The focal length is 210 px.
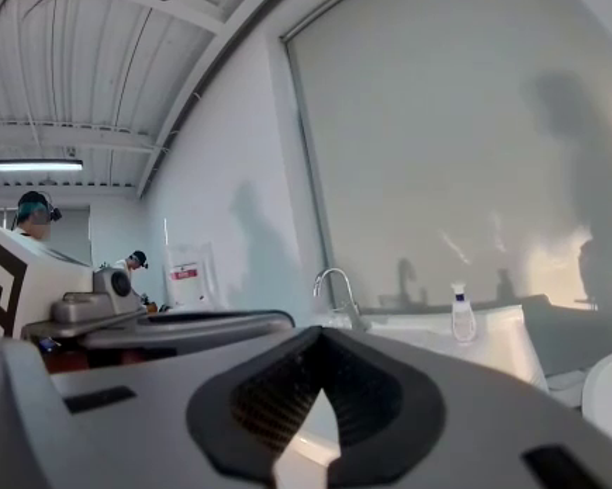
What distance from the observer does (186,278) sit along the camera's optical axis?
1.469m

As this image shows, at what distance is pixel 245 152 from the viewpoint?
114.6 centimetres

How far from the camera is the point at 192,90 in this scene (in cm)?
147.3

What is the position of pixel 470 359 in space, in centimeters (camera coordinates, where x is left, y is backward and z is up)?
(-37.3, -38.3, -27.9)

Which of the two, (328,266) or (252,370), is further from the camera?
(328,266)

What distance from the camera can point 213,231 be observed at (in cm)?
148.5

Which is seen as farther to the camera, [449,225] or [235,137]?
[235,137]

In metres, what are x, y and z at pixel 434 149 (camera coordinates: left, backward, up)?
(-0.455, -0.635, 0.339)

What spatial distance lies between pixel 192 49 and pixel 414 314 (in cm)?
229.2

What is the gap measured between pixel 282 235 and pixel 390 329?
614 millimetres

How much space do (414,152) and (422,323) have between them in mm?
605

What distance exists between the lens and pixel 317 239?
39.49 inches

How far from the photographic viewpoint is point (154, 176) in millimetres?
2839

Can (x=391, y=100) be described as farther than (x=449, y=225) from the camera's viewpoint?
Yes

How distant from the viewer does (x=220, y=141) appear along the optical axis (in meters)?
1.344

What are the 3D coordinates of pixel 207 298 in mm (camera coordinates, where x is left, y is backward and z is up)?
(739, -1541, -409)

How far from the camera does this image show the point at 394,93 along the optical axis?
0.695m

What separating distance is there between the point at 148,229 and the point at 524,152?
14.437 feet

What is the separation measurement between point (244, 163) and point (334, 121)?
22.12 inches

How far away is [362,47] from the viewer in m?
0.750

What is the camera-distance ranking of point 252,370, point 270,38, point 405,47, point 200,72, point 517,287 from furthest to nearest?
point 200,72 → point 270,38 → point 405,47 → point 517,287 → point 252,370

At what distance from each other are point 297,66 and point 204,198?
1.126 metres

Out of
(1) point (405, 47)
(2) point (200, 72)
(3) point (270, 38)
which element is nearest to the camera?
(1) point (405, 47)
